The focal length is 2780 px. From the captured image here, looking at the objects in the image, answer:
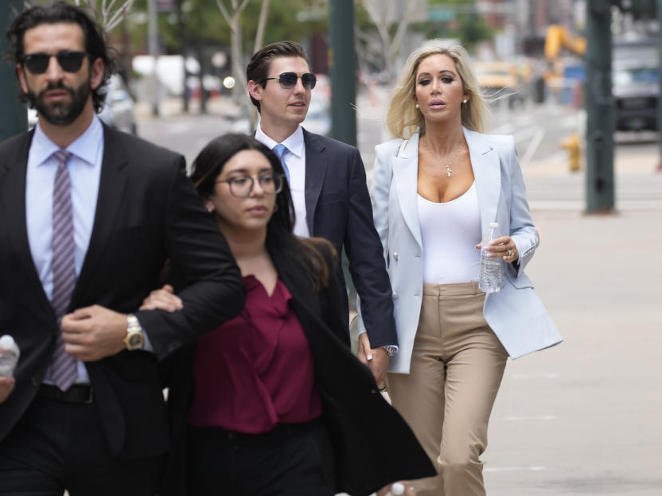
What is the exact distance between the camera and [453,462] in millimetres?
9055

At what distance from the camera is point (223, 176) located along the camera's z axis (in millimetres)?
6835

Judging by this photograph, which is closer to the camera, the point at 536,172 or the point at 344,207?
the point at 344,207

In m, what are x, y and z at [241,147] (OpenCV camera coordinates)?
(-0.22, -0.25, 6.85)

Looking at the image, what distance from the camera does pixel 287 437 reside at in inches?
269

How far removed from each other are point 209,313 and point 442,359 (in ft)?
11.2

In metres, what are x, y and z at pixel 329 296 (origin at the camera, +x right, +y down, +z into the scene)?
(-0.01, 0.13, 7.18)

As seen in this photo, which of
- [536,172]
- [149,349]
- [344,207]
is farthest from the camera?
[536,172]

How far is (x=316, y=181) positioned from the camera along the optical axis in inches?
360

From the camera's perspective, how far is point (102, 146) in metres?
6.53

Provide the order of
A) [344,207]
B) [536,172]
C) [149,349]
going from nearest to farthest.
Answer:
[149,349]
[344,207]
[536,172]

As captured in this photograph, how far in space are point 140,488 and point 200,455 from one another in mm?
234

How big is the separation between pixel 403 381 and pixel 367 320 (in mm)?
467

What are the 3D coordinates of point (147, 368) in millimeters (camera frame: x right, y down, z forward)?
(-424, 279, 6435)

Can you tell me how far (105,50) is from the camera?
21.5 ft

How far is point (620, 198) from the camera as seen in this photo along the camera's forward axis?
138ft

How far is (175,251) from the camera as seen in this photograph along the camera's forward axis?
6.43 metres

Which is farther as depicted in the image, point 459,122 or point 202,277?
point 459,122

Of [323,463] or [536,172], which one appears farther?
[536,172]

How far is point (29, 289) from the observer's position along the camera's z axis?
626cm

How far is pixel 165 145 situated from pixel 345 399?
67.0m

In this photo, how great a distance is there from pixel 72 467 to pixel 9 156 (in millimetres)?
743

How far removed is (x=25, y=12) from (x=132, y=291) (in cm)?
69
